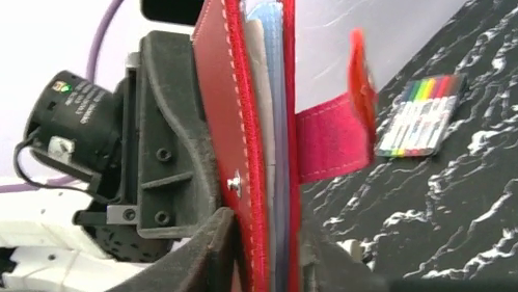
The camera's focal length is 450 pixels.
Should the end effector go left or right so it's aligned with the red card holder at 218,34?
left
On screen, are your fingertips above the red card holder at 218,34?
no
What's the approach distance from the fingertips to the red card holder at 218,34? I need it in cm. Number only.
3.2
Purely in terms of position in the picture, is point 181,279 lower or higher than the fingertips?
lower
